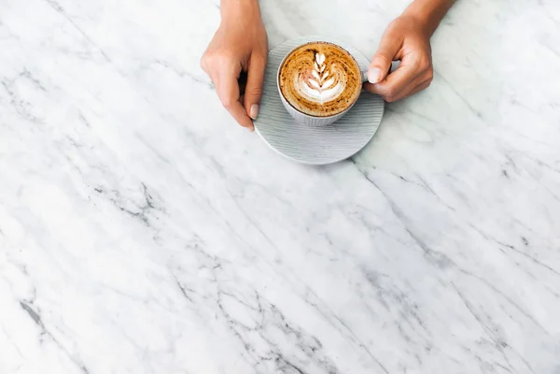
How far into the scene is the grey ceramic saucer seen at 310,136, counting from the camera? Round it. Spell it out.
Seventy-nine centimetres
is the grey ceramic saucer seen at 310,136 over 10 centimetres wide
Yes
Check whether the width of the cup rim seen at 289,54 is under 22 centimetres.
Yes
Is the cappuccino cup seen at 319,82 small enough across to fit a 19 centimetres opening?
Yes
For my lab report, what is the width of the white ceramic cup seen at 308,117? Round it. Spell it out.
Nine centimetres
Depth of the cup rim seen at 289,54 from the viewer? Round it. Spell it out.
Seventy-seven centimetres
